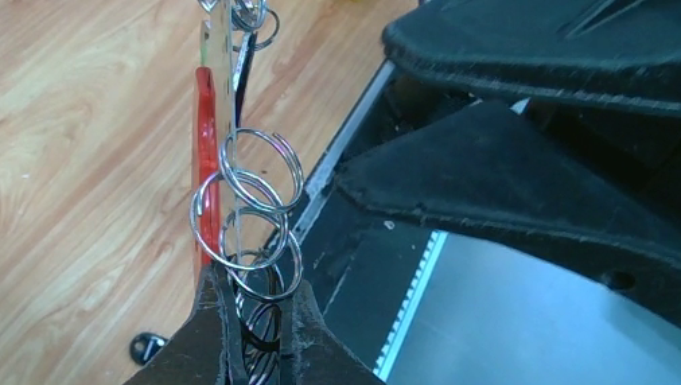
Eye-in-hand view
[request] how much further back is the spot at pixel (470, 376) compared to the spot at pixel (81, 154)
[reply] approximately 3.4 inches
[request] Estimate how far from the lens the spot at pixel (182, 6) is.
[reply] approximately 19.4 inches
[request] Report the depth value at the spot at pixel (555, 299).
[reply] approximately 22.3 inches
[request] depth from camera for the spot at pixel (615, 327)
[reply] approximately 23.3 inches
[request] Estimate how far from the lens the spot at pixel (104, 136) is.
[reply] approximately 16.0 inches
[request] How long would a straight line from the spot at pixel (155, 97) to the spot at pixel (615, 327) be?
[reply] approximately 18.9 inches
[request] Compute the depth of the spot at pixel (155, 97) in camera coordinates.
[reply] approximately 17.4 inches
